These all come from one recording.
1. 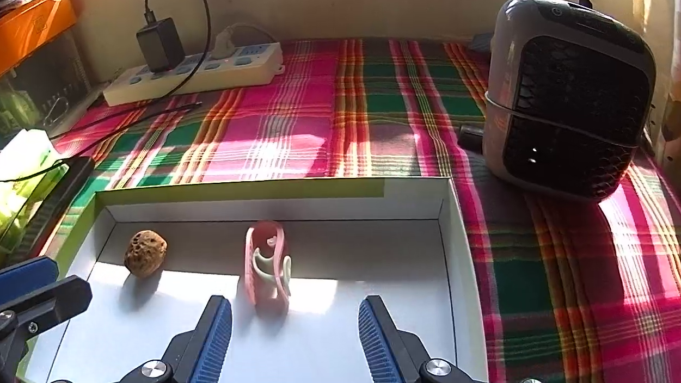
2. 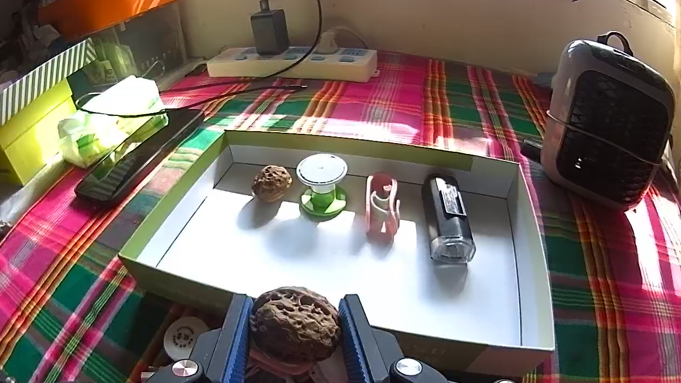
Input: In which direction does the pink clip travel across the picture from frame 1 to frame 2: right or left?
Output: right
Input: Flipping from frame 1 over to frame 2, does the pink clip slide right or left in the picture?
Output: right
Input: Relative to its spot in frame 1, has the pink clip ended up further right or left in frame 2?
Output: right
